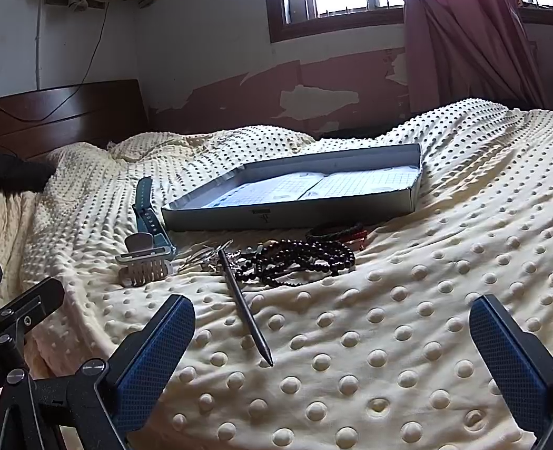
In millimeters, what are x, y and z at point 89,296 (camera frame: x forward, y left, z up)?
(267, 181, -69)

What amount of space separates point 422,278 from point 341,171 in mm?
373

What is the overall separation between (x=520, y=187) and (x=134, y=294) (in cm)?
39.3

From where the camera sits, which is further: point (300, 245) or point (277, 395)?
point (300, 245)

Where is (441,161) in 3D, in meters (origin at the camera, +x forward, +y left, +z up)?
(0.420, -0.237, 0.091)

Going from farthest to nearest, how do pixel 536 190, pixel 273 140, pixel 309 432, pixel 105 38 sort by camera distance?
pixel 105 38
pixel 273 140
pixel 536 190
pixel 309 432

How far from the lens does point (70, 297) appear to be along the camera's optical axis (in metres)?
0.26

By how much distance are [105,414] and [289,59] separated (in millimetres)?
1562

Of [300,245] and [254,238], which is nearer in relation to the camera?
[300,245]

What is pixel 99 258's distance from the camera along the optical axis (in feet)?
1.15

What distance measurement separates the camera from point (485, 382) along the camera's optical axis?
0.12 meters

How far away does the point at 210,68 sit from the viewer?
60.80 inches

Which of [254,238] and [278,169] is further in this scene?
[278,169]

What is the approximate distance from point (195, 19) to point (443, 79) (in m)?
1.31

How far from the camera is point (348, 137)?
1.35 m

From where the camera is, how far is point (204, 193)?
1.786 feet

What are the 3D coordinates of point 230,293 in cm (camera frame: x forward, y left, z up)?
(23.8, 3.5, -5.1)

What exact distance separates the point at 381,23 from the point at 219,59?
32.76 inches

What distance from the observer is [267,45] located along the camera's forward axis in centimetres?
139.7

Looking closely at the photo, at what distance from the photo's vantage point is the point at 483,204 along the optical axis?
0.27m

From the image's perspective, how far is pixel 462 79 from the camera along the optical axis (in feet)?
3.54

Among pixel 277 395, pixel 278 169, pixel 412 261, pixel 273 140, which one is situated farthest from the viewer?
pixel 273 140

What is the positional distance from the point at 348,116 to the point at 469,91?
1.830 ft
